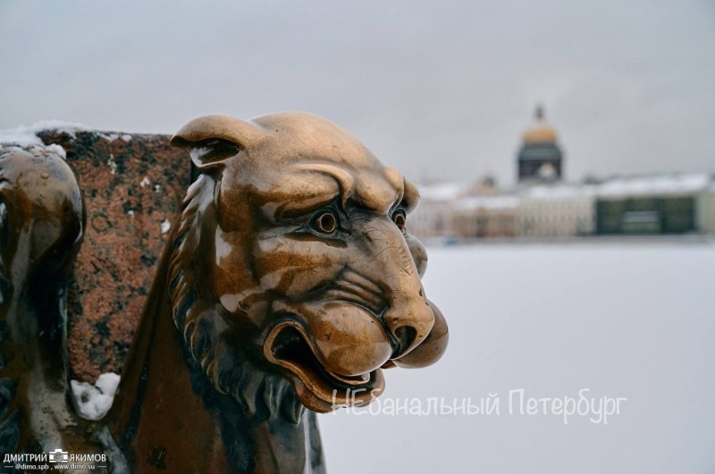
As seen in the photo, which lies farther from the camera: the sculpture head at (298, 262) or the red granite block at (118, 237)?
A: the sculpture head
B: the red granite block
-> B
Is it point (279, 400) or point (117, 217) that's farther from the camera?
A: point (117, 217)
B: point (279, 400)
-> A
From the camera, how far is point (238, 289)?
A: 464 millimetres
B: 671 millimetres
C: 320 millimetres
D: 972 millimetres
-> D
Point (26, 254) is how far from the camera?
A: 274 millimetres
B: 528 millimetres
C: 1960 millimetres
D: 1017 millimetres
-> D
